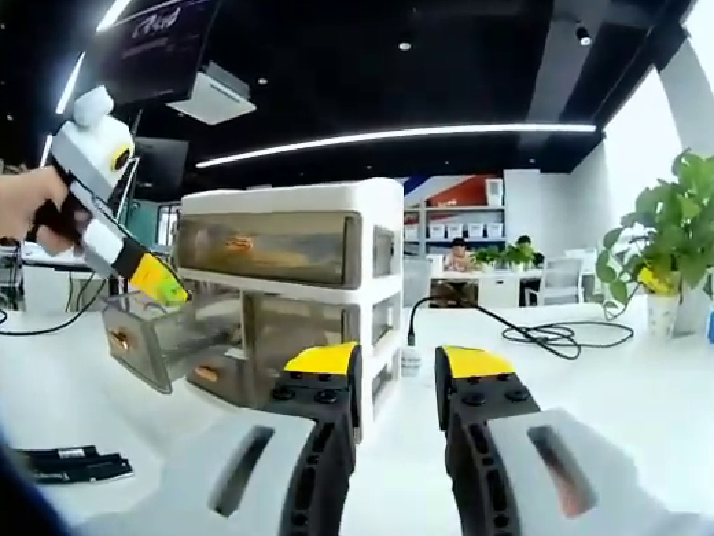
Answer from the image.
Query: What is the distance between the spot at pixel (327,136) and the spot at pixel (503,254), measured point to point?
A) 12.22 m
B) 2.99 m
C) 6.04 m
Result: B
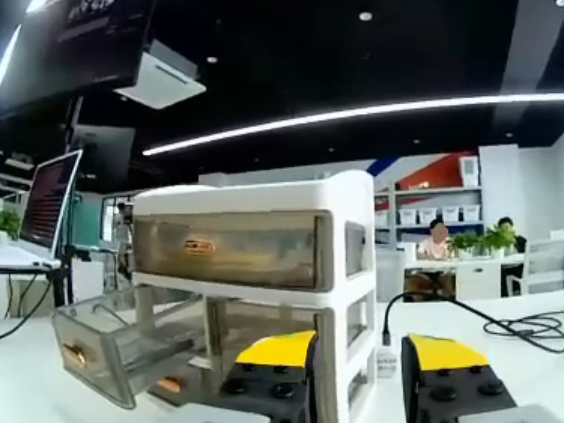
Query: What is the distance between the spot at pixel (208,127) and the spot at pixel (268,79), measured point to point?
A) 2.98 m
B) 0.42 m
C) 0.81 m
D) 1.55 m
Result: D
